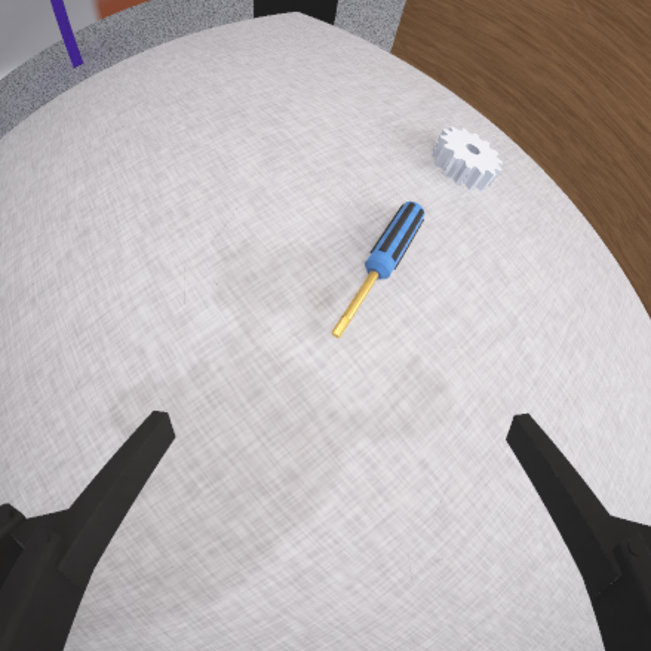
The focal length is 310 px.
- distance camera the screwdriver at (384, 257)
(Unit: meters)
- It's 0.15 meters away.
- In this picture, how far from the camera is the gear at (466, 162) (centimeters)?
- 18 centimeters, roughly.
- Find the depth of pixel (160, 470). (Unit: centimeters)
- Approximately 12 centimeters.
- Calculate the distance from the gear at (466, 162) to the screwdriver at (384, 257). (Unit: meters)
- That's roughly 0.11 meters.
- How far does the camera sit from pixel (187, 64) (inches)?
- 9 inches, roughly.
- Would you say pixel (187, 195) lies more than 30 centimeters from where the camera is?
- Nope.
